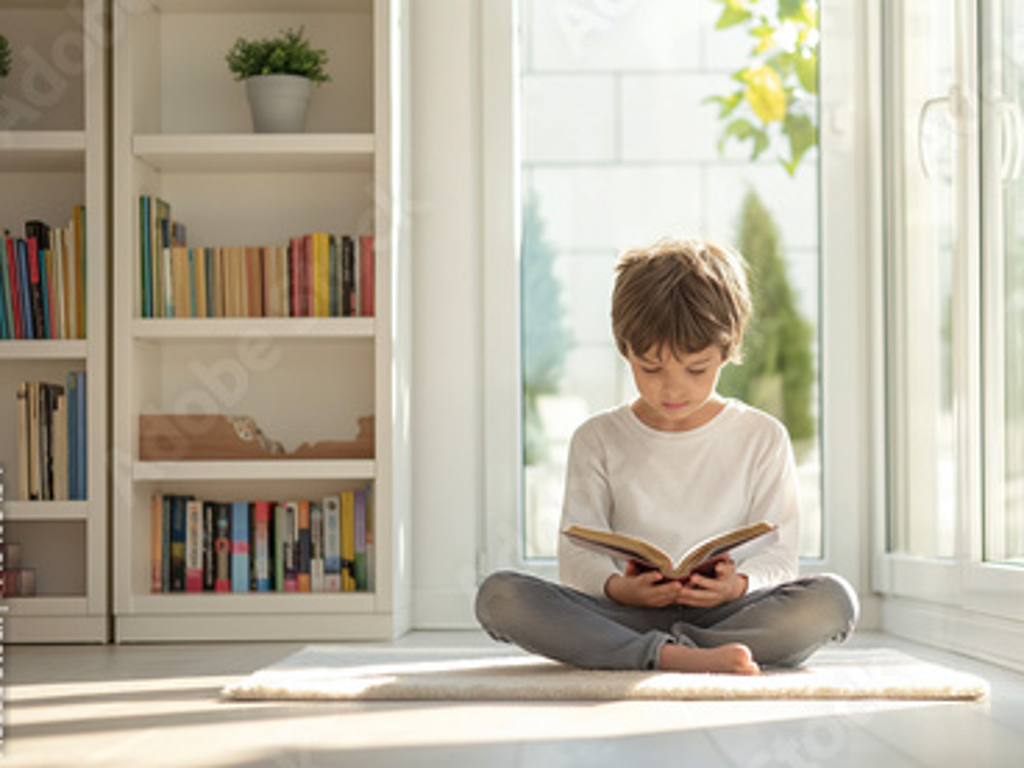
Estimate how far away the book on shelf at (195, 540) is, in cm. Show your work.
Endpoints: (195, 499), (193, 592)
Actual size ≈ 19.7 cm
Apparent size = √((195 - 193)² + (592 - 499)²) = 93 px
Focal length ≈ 1750 px
Distance = focal length · actual size / apparent size = 1750 · 19.7 / 93 = 370.7 cm
